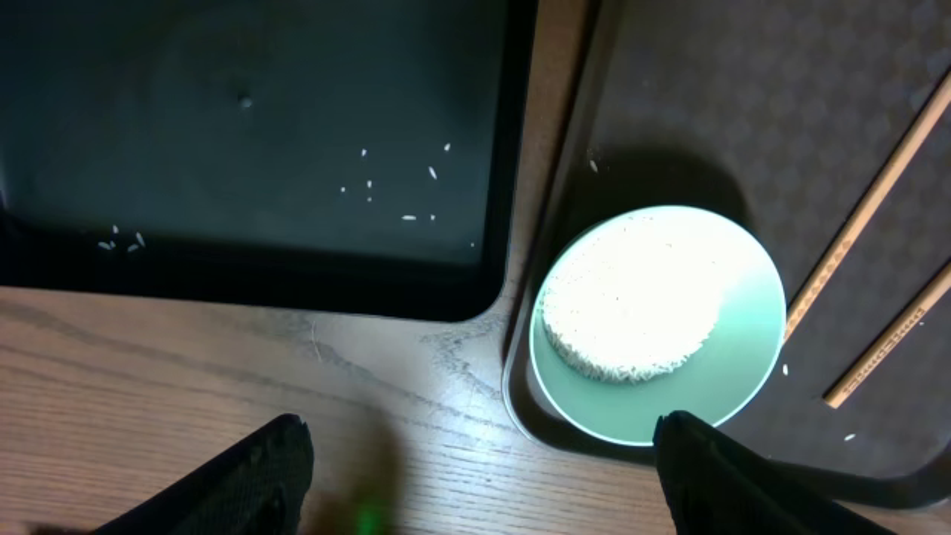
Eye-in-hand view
> does the gripper's pointing line pass within 5 centimeters of the black tray located at 253,134
(Y/N)
N
> How far must I translate sideways so my jaws align with the pale-green bowl located at 659,323?
9.7 centimeters right
> Determine the axial distance between the fingertips and the pale-green bowl located at 659,323.
14.9 centimeters
> What's the depth to the black tray located at 253,134?
23.9 centimeters
